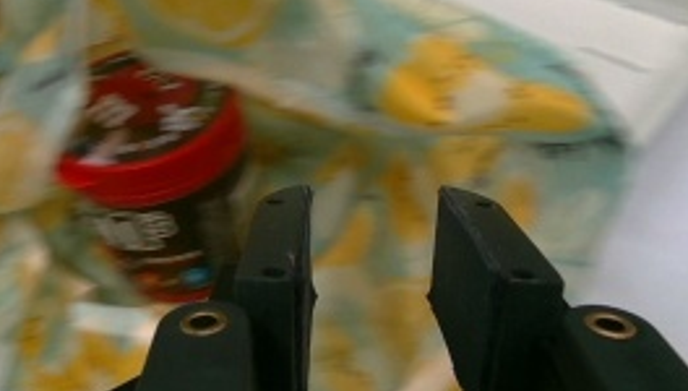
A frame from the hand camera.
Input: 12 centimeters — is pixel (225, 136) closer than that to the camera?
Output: No
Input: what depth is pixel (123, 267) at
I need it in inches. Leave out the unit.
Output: 8.0
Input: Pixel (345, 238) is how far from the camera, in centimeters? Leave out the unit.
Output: 21.4
